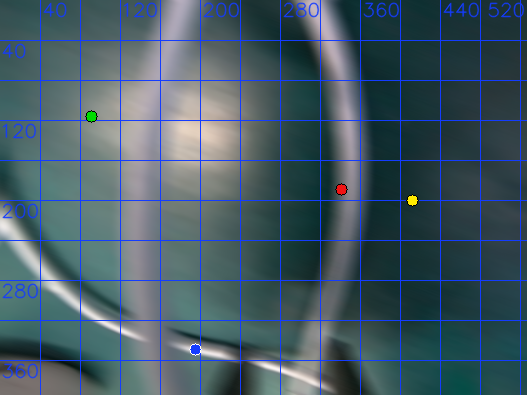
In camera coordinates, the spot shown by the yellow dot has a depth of 2.7 inches.
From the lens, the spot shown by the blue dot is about 4.6 inches away.
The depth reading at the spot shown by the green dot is 2.8 inches.
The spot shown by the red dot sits 2.6 inches from the camera.
